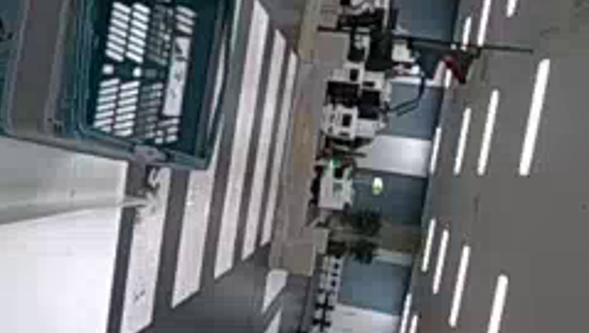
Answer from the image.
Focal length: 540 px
the point at (154, 307) depth value:
2.98 m
farther one between the point at (560, 324) and the point at (501, 99):
the point at (501, 99)
the point at (501, 218) distance from viewpoint:
7.12 m
the point at (464, 230) z-depth:
9.27 m
spatial distance the point at (464, 230) to the point at (501, 218):
2.20 m
sensor-to-point at (383, 146) distance:
15.29 m
the point at (375, 77) distance from lens:
10.25 m
distance between the point at (560, 324) and the point at (154, 307):
3.32 m
